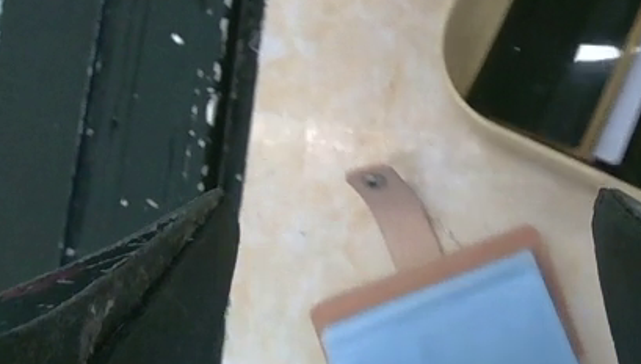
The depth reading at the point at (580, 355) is 0.276 meters.
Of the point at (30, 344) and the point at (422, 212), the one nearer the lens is the point at (30, 344).
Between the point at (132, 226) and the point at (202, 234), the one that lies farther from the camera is the point at (132, 226).
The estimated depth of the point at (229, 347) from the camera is 0.318 meters.
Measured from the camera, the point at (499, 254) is 0.285 meters away.
